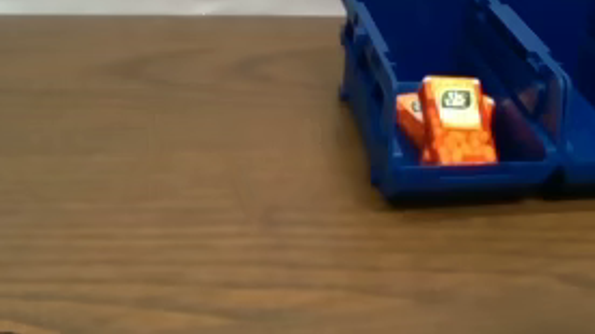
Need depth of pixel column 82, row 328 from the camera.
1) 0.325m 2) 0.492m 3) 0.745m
1
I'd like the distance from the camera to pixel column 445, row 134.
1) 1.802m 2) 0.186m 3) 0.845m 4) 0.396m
4
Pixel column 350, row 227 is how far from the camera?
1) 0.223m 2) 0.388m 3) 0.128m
2
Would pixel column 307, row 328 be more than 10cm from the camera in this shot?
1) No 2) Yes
2
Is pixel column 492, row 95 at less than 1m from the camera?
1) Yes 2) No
1
